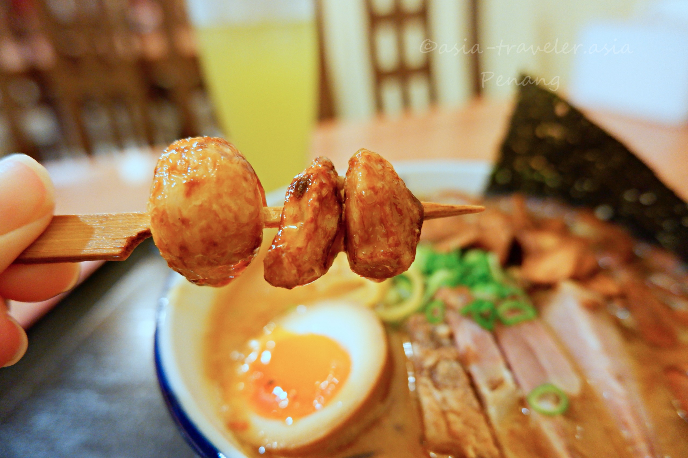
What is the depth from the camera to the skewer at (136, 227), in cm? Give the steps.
Opposite edges: (44, 230), (478, 212)
Real size across the line of sight ~ 9.0 cm
Size in pixels = sqrt((478 - 44)**2 + (230 - 212)**2) = 434 px
Focal length ~ 440 px
Distance from the camera = focal length * real size / size in pixels = 440 * 9.0 / 434 = 9.1 cm
